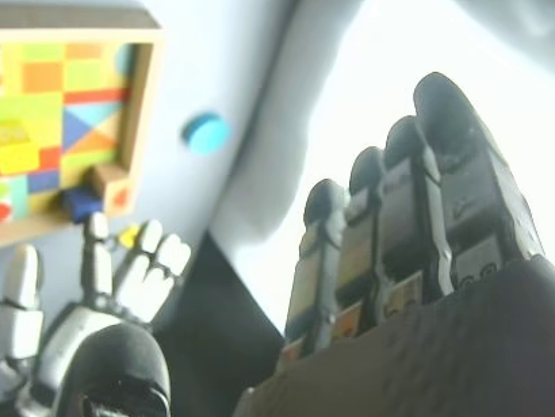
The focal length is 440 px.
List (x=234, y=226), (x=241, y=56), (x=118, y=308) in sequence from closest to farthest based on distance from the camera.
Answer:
(x=118, y=308)
(x=241, y=56)
(x=234, y=226)

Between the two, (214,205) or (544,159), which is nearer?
(544,159)

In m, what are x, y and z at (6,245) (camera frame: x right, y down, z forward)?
(-0.319, 0.046, 0.548)

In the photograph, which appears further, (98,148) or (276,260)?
(276,260)

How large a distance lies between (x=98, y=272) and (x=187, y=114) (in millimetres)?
229

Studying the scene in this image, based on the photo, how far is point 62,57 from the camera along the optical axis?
41.4cm

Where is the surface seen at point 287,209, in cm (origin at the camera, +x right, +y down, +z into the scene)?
(1.5, 0.1, 63.1)

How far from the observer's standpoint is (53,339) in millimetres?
410

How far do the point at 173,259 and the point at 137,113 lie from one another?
0.519 feet

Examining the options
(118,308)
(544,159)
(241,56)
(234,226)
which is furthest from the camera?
(234,226)

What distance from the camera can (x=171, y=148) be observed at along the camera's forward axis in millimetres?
600

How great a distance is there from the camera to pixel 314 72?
0.53m

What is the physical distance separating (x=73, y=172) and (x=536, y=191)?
47.3 centimetres

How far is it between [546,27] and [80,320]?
47.6 cm

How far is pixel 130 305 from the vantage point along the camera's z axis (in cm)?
45.9

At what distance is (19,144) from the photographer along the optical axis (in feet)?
1.37

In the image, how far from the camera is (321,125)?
0.54 m

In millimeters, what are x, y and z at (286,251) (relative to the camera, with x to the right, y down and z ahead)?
(13, 64, 657)

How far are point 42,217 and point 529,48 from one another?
20.62 inches

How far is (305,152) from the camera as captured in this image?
578mm

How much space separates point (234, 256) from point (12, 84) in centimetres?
43.3

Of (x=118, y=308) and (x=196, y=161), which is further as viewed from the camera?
(x=196, y=161)

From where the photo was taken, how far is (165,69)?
1.670 feet
